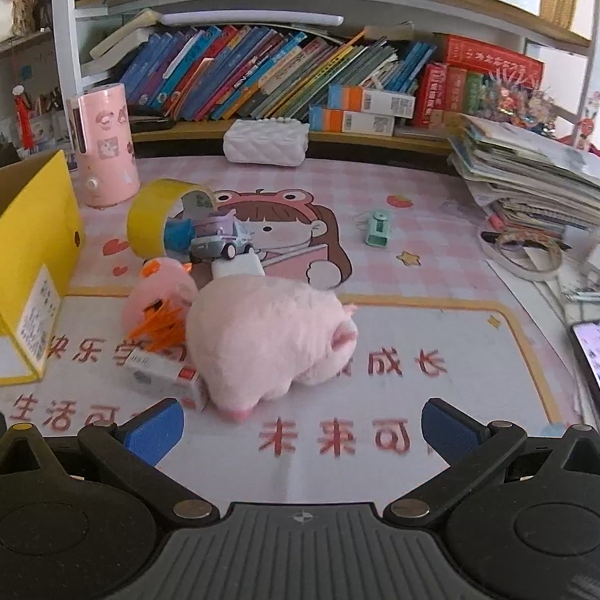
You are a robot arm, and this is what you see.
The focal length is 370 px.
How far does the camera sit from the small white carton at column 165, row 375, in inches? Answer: roughly 8.6 inches
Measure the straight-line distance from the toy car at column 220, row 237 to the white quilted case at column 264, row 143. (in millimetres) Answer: roughly 273 millimetres
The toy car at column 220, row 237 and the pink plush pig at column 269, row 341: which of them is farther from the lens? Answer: the toy car
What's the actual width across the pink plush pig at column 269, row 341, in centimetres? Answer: roughly 9.9 centimetres
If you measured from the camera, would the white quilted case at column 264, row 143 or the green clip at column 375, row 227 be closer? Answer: the green clip
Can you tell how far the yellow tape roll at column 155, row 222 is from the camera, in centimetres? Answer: roughly 28.9 centimetres
